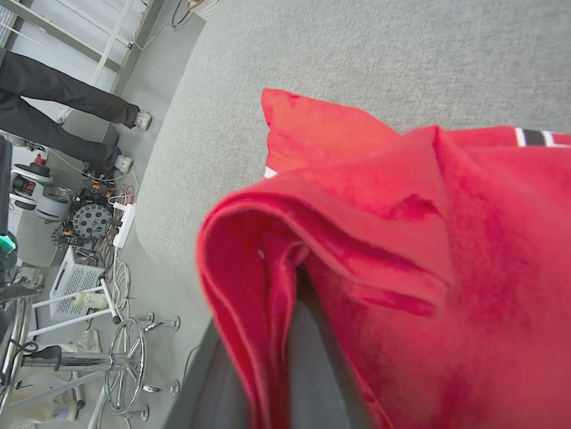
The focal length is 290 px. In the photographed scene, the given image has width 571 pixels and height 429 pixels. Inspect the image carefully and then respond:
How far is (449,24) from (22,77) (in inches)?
82.25

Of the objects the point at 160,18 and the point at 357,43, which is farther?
the point at 160,18

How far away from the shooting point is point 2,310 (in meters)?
0.214

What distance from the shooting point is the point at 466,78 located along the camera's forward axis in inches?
6.66

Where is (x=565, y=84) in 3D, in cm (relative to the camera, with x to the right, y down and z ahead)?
(12.9, -5.9, 13.8)

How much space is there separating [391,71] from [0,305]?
1.143 ft

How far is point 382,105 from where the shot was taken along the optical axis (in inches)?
7.89

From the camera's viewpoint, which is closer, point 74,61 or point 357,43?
point 357,43

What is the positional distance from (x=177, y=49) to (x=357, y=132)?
2192 millimetres

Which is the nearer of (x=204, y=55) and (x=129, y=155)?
(x=204, y=55)

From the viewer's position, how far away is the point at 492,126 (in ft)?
0.506

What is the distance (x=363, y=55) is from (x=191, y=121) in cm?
27.0

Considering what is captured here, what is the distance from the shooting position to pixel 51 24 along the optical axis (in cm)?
203.1

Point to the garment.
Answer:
[474, 238]

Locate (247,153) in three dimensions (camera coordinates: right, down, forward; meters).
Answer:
(-0.039, -0.061, 0.293)

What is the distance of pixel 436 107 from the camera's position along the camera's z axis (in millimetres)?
176

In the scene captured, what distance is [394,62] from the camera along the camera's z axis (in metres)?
0.203

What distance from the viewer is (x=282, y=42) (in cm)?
30.3
